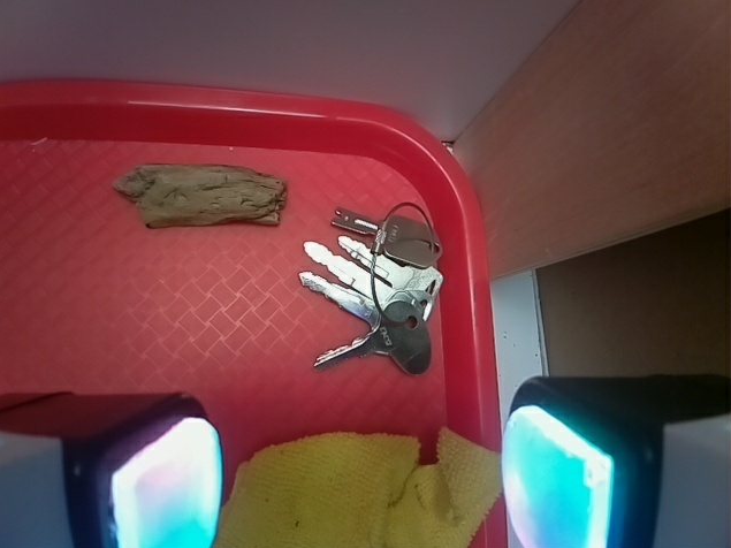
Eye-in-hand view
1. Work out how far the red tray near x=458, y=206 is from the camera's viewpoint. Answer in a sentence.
The red tray near x=458, y=206 sits 0.175 metres from the camera.
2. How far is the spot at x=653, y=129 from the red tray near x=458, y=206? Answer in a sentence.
Going straight from the spot at x=653, y=129 to the red tray near x=458, y=206 covers 0.083 metres.
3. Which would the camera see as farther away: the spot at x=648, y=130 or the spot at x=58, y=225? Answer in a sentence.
Comparing the spot at x=648, y=130 with the spot at x=58, y=225, the object at greater depth is the spot at x=58, y=225.
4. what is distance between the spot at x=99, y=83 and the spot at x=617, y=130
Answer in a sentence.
The Euclidean distance from the spot at x=99, y=83 to the spot at x=617, y=130 measures 0.186 metres.
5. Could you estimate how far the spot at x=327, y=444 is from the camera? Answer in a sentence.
The range from the camera to the spot at x=327, y=444 is 0.139 metres.
